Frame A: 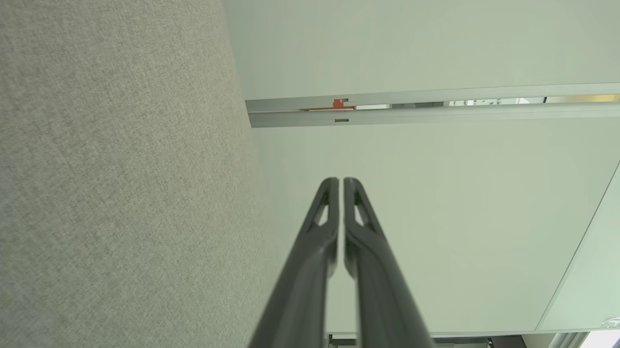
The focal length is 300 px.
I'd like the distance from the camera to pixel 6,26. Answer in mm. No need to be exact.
132
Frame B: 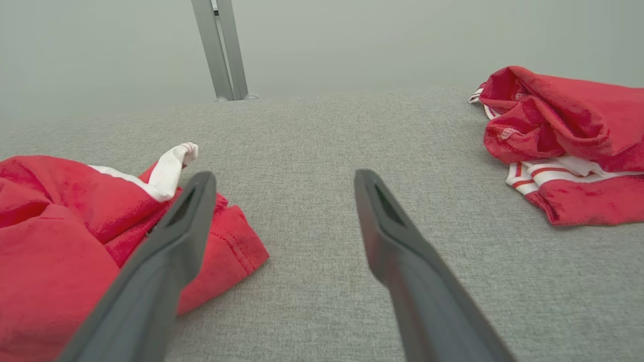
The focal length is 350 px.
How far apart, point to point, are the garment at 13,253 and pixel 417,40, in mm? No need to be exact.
712
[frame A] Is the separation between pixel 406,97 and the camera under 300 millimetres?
No
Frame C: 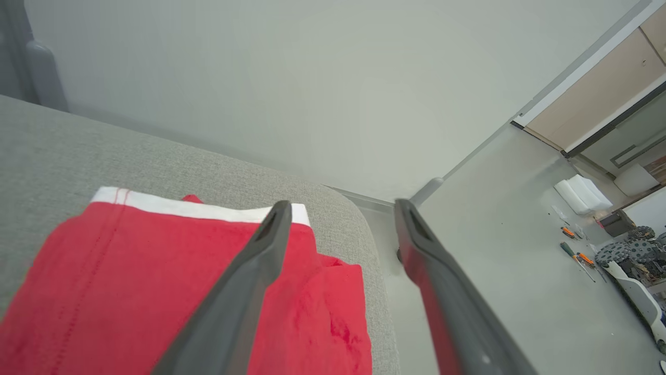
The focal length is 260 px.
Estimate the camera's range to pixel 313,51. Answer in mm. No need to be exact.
484
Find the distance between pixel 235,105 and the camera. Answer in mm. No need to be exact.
549
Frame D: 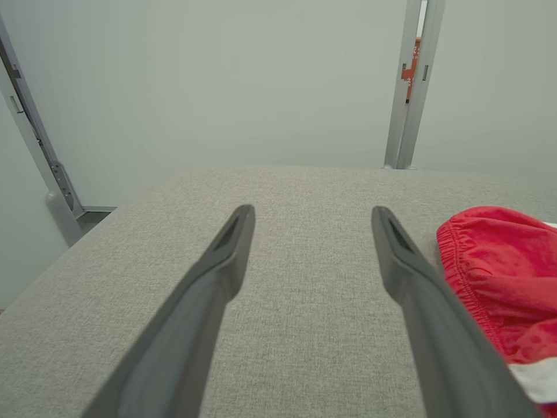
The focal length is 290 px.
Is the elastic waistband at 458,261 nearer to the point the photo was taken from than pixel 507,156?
Yes
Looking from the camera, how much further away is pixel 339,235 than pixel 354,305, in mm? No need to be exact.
71
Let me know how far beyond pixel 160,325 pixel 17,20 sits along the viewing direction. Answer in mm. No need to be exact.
635
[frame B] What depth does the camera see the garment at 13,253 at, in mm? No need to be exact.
173
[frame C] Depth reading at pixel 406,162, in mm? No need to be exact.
749
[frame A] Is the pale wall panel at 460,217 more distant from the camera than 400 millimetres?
Yes
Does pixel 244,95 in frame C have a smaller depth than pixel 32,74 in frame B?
Yes
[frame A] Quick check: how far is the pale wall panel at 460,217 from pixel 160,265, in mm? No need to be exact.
852
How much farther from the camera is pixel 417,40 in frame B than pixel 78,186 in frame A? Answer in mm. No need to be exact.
531
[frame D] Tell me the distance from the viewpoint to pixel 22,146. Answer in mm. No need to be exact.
636
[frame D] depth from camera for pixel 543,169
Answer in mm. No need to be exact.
697
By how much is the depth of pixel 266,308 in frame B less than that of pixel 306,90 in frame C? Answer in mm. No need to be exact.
337
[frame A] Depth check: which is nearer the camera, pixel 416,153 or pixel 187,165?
pixel 187,165
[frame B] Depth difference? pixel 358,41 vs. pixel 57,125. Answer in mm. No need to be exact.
281
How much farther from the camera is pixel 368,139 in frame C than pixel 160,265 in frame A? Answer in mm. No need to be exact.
437
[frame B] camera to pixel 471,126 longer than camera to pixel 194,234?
Yes
